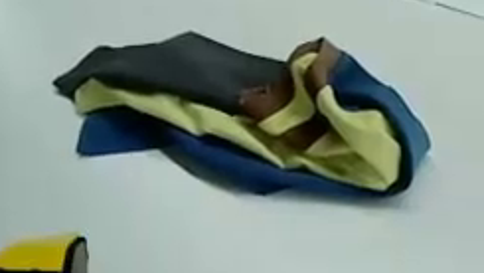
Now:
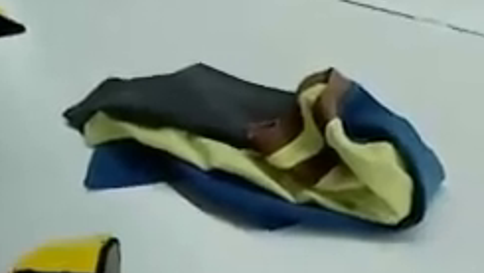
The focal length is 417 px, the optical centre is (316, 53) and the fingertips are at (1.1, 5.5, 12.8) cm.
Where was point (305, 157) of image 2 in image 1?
[296, 123]
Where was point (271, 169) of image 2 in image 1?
[263, 135]
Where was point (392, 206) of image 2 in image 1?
[380, 172]
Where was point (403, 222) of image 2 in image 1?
[391, 188]
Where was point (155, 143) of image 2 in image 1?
[147, 109]
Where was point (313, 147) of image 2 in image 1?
[304, 114]
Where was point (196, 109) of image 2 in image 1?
[188, 76]
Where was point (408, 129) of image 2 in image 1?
[396, 99]
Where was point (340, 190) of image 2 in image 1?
[330, 156]
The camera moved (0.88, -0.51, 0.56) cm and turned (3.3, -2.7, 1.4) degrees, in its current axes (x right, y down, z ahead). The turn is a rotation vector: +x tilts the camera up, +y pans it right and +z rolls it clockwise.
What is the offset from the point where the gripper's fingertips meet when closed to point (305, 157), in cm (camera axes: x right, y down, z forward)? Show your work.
Match in image 1: (296, 123)
Lens distortion: small
Without the rotation = (296, 123) rotated by (-3.3, 2.7, -1.4) degrees = (318, 148)
Shift in x = 318 - 305 = 13 px
Pixels from centre = 318 - 316 = 2 px
Depth = (focal length * move right - pixels from centre * move ahead) / shift = (417 * 0.88 - 2 * 0.56) / 13 = (366.96 - 1.12) / 13 = 365.84 / 13 = 28.1 cm
Right of the camera ≈ -0.7 cm
Down from the camera ≈ 7.2 cm
Offset = (right, down, depth) - fingertips = (-0.7, 7.2, 28.1) - (1.1, 5.5, 12.8) = (-1.8, 1.7, 15.3) cm
Between the fingers? no
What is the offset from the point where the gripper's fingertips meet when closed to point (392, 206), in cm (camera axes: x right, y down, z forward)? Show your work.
Match in image 1: (380, 172)
Lens distortion: too large to triangulate
Depth ≈ 25.5 cm
Right of the camera ≈ 4.9 cm
Down from the camera ≈ 10.0 cm
Offset = (right, down, depth) - fingertips = (4.9, 10.0, 25.5) - (1.1, 5.5, 12.8) = (3.8, 4.5, 12.7) cm
Between the fingers? no
